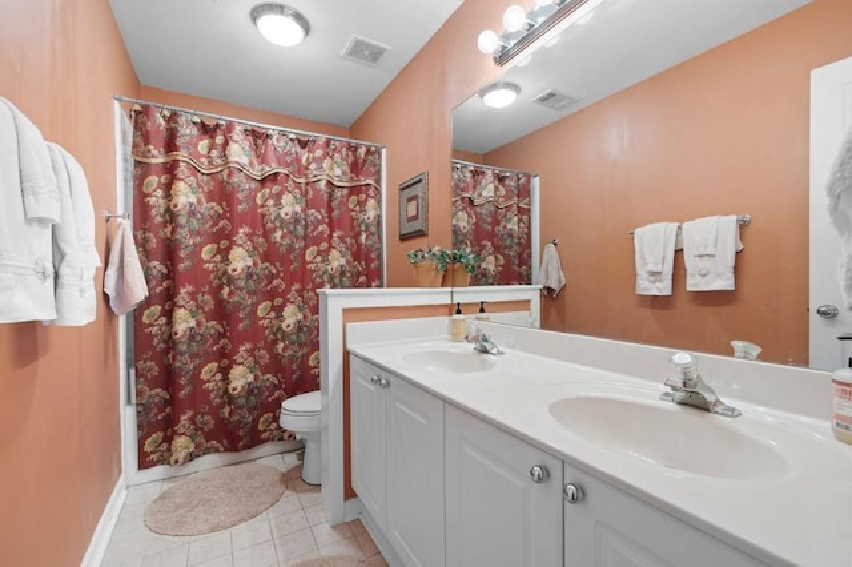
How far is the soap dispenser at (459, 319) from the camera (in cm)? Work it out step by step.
Edges: (458, 302), (458, 341)
Actual size ≈ 19.1 cm
Size in pixels = 341 - 302 = 39 px
Focal length ≈ 350 px
Depth = focal length · actual size / size in pixels = 350 · 19.1 / 39 = 171.4 cm
